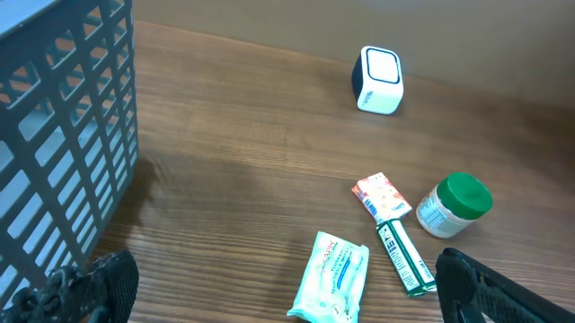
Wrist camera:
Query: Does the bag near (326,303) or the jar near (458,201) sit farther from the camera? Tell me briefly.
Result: It would be the jar.
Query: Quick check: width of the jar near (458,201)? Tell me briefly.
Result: Around 0.06 meters, I'd say.
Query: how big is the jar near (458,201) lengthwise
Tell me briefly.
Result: 0.10 meters end to end.
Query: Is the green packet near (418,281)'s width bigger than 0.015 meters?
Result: Yes
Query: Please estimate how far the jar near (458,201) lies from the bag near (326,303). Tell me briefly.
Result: roughly 0.22 meters
